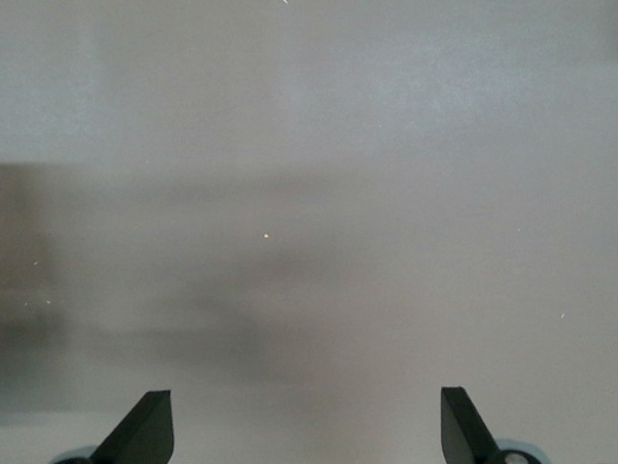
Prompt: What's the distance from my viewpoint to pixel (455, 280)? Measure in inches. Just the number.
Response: 22.3

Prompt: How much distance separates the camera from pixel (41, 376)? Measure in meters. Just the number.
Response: 0.671

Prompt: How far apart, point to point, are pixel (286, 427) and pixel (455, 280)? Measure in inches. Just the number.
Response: 12.5

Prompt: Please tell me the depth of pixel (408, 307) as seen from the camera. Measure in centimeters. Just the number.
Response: 58.3

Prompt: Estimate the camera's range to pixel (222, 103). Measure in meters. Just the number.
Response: 0.551

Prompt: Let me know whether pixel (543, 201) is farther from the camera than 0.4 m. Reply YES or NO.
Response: YES

